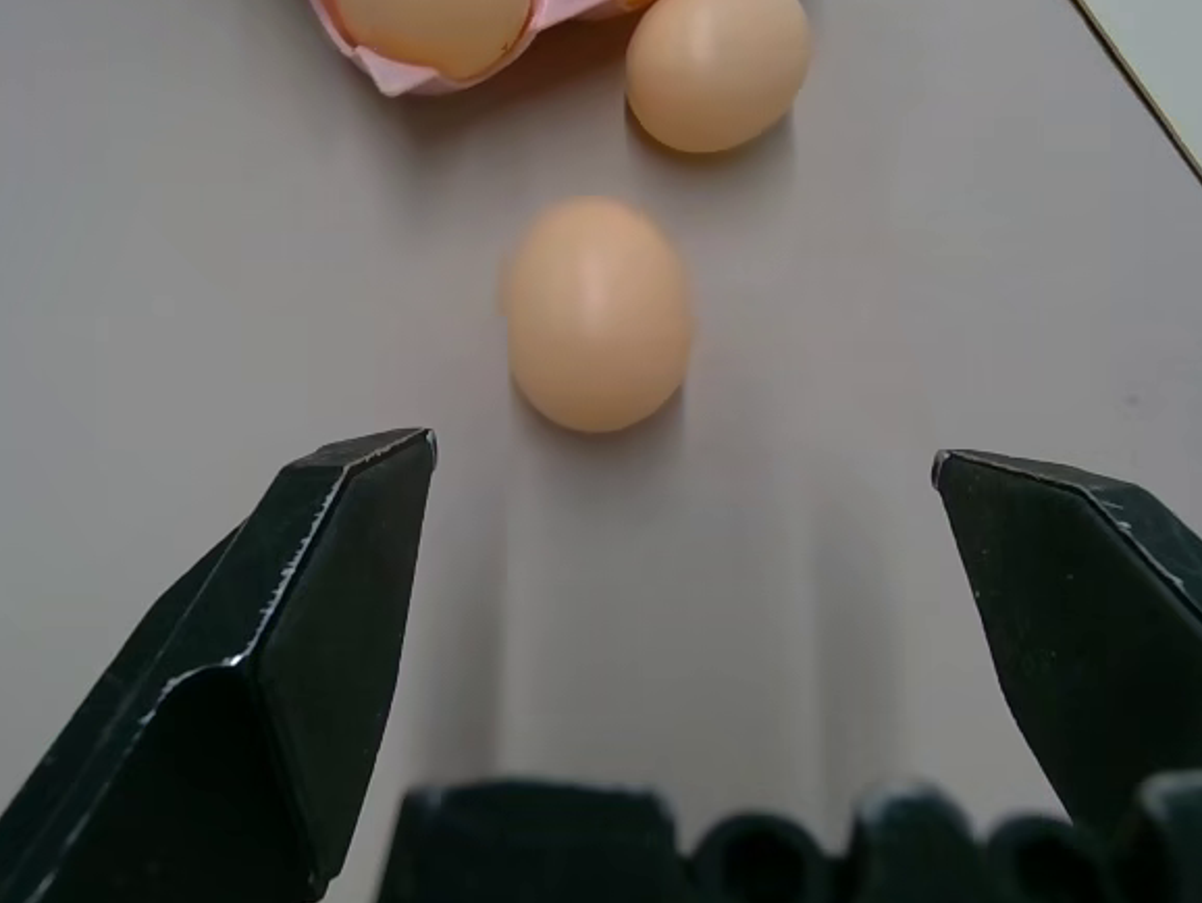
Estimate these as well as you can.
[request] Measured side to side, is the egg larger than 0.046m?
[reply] no
